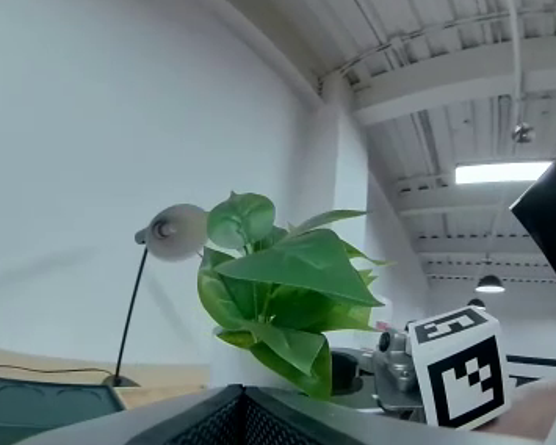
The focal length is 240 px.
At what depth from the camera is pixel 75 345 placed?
1.656 ft

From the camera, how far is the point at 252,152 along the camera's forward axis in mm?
1269

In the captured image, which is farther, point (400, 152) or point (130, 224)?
point (400, 152)

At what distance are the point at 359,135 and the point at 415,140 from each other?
1.009 meters

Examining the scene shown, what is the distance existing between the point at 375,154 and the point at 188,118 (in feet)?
7.622

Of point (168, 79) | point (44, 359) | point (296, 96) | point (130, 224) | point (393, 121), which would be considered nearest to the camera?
point (44, 359)

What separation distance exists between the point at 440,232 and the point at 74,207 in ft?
17.149

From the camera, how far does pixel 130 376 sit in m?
0.508

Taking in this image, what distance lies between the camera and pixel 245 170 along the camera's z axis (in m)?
1.207

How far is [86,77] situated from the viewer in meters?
0.659

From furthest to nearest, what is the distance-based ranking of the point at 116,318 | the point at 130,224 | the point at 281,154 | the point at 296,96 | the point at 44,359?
the point at 296,96 > the point at 281,154 > the point at 130,224 > the point at 116,318 > the point at 44,359

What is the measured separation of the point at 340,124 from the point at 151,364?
69.77 inches

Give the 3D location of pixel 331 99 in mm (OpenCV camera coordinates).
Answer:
(414, -939, 1784)

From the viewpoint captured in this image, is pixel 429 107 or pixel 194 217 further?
pixel 429 107

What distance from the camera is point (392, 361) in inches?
6.63

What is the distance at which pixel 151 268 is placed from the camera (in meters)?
0.759

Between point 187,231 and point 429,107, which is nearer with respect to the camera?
point 187,231

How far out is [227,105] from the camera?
3.868ft

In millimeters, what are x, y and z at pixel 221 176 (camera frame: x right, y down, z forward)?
(-253, -218, 1081)

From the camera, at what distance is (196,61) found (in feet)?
3.478

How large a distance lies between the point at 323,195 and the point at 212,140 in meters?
0.719

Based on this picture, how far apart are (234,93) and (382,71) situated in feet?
4.491

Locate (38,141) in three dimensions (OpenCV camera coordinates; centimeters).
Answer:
(-72.0, -30.0, 52.2)
